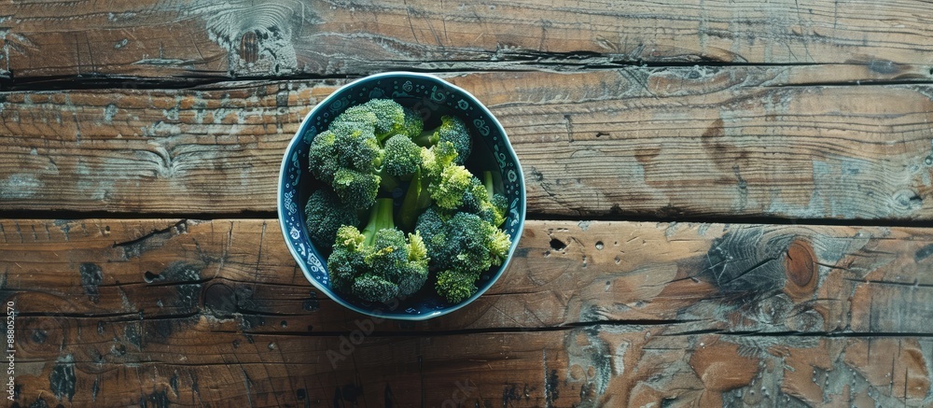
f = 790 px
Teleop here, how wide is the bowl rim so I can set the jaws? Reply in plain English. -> It measures about 15.7 centimetres.
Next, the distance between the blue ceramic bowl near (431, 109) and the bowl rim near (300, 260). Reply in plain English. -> My estimate is 13.1 centimetres.
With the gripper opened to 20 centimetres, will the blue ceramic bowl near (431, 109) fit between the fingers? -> Yes.
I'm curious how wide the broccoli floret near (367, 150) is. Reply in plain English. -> About 7.2 centimetres across.
